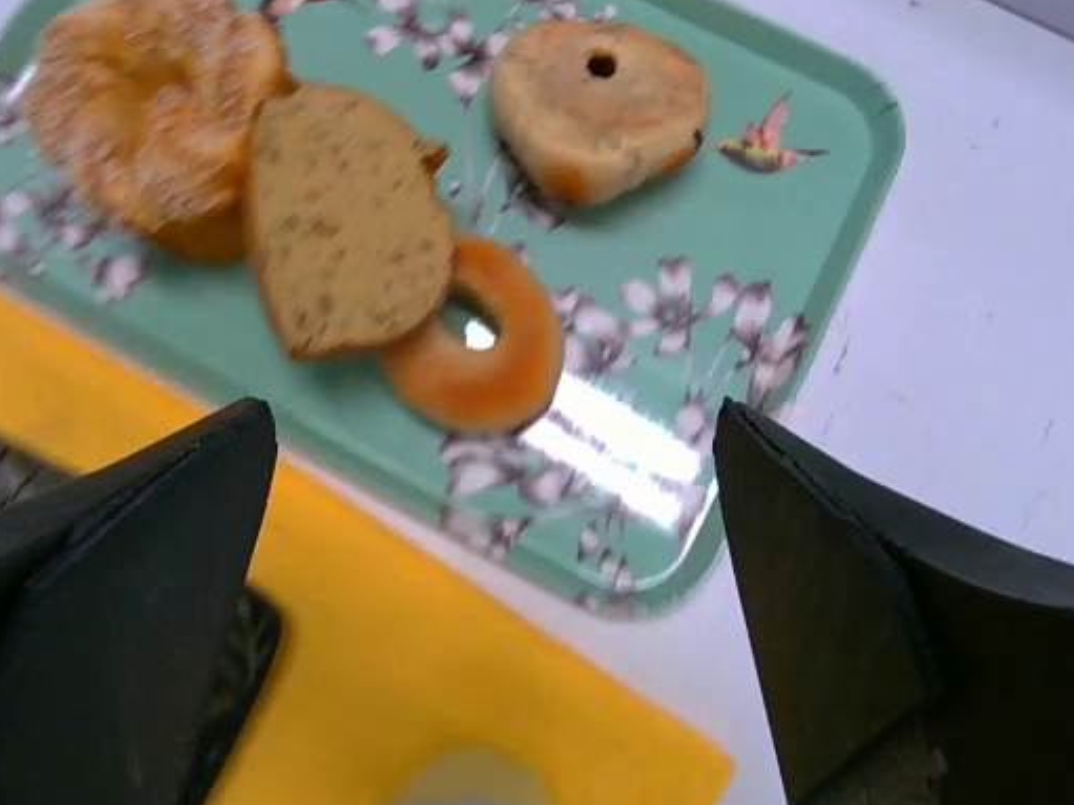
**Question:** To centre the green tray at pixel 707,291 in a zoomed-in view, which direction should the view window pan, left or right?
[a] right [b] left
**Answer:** [a]

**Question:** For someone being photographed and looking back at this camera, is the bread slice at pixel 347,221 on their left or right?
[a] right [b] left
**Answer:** [a]

